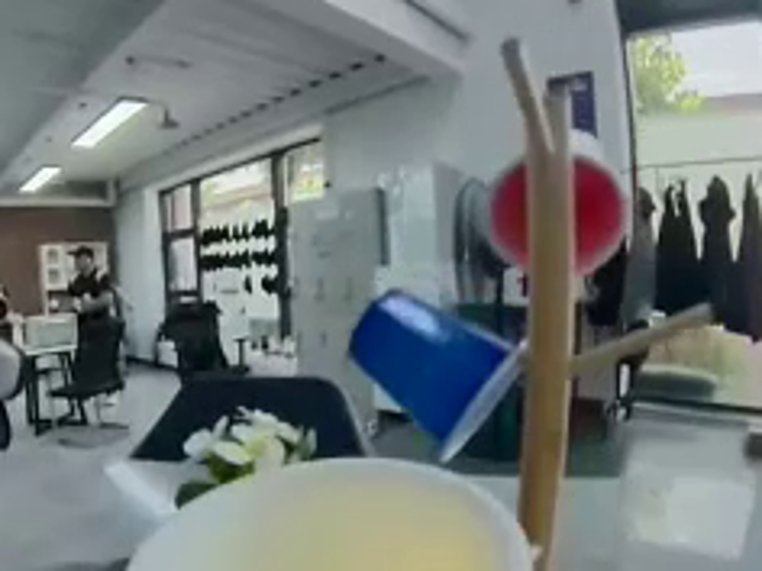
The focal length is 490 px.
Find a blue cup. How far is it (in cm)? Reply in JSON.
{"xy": [450, 372], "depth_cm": 22.1}
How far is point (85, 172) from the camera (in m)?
5.097
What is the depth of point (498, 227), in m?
0.249
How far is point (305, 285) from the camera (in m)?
3.786
